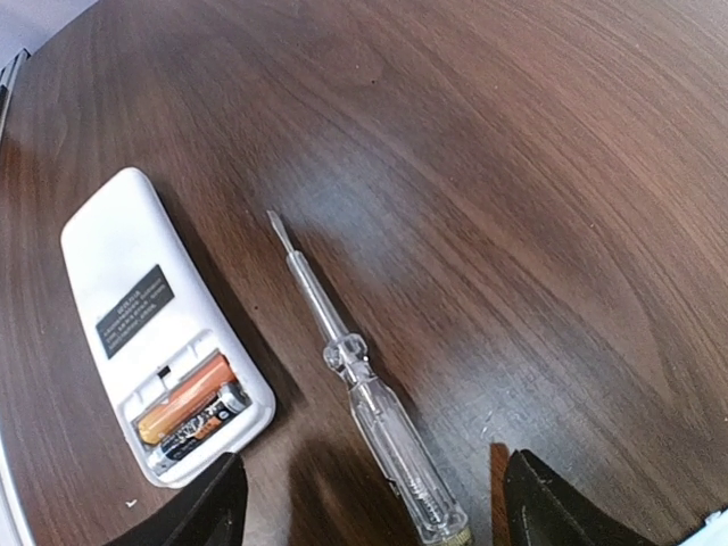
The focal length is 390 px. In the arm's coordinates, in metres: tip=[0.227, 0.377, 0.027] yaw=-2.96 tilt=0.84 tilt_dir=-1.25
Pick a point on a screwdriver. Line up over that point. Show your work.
Screwdriver: pixel (341, 352)
Spot straight below the gripper: (380, 473)
Offset right in the image ~ -0.011 m
Offset up in the image ~ 0.037 m
Image right, in the arm's axes = (cos(yaw), sin(yaw)) = (cos(-2.96), sin(-2.96)) = (-0.984, -0.181)
Image up, in the arm's axes = (-sin(yaw), cos(yaw)) = (0.181, -0.984)
Move = offset right * image right + offset up * image up = -0.011 * (-0.984, -0.181) + 0.037 * (0.181, -0.984) = (0.018, -0.034) m
Goal = tip + move = (0.227, 0.377) + (0.018, -0.034) = (0.245, 0.343) m
Length of the move = sqrt(0.018**2 + (-0.034)**2) = 0.038 m
Lined up before moving (within 0.02 m)? 0.038 >= 0.02, so no
